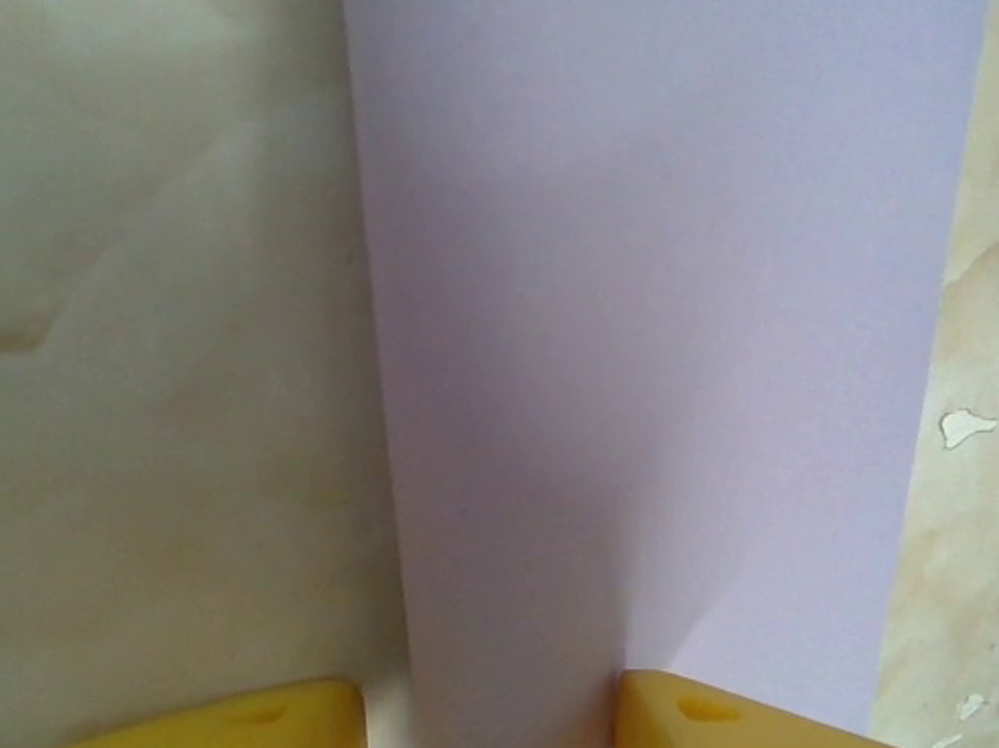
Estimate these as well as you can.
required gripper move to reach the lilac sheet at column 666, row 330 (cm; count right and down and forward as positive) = [2, -4, 2]
